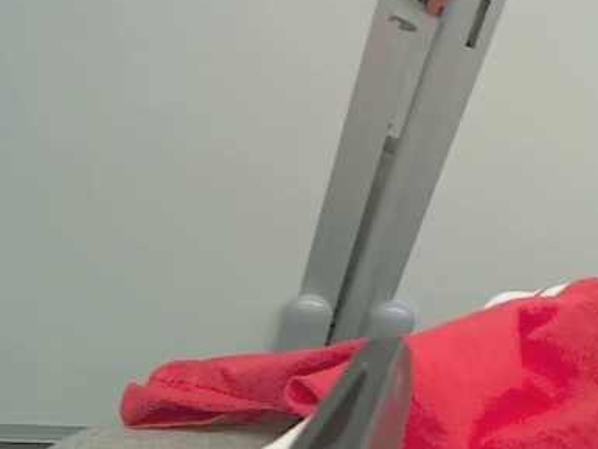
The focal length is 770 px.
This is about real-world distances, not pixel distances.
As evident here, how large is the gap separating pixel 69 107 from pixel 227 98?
0.313 feet

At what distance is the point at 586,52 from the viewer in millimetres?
540

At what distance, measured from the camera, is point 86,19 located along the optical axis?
52.3 cm

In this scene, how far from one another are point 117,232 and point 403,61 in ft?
0.771

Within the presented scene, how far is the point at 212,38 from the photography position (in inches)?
20.93

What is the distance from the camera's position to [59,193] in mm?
582

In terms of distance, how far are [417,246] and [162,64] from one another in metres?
0.227

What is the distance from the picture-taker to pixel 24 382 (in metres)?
0.661

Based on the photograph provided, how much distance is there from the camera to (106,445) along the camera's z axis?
0.359 m

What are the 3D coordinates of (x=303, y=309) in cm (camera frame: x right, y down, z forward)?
(0.5, 7.0, 63.5)

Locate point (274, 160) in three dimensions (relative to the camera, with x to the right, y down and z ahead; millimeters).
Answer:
(-15, -44, 579)

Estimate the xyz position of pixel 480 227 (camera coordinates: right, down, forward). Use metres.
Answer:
(0.146, 0.002, 0.617)

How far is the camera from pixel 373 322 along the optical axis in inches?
25.60

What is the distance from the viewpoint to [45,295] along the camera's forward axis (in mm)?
622

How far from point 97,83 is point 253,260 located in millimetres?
164

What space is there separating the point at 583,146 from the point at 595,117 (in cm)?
2.6

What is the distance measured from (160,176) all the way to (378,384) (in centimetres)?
49.4

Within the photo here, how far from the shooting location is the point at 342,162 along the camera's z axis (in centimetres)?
58.4
